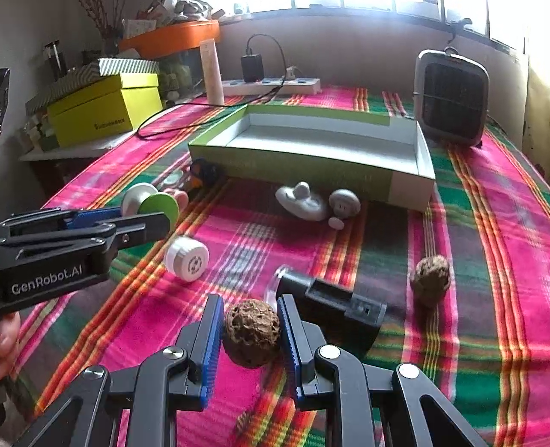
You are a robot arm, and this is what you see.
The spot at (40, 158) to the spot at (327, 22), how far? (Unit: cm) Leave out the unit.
92

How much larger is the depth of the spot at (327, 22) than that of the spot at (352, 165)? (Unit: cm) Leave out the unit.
34

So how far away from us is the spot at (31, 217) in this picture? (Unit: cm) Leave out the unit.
12

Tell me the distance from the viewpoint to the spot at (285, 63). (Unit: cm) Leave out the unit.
66

